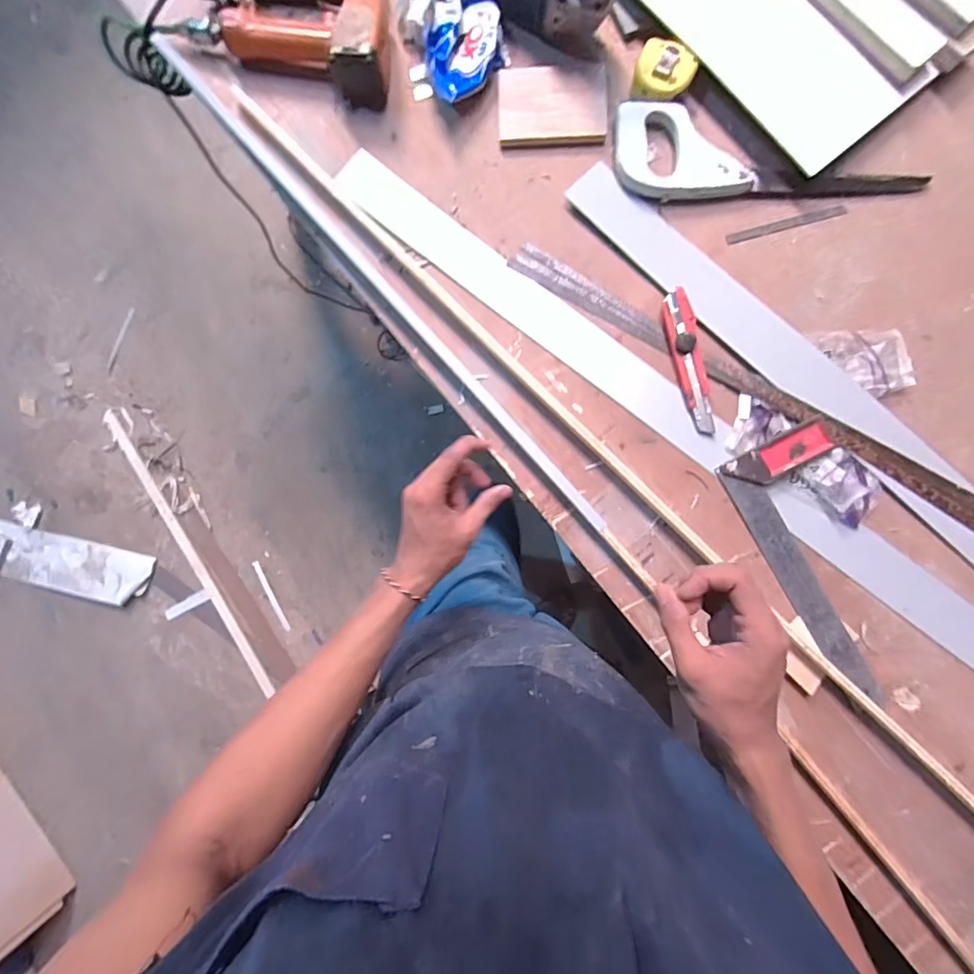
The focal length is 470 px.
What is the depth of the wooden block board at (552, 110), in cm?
56.1
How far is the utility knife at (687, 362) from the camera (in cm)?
53.6
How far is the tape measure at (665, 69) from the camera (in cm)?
54.3
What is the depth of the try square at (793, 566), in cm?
51.8
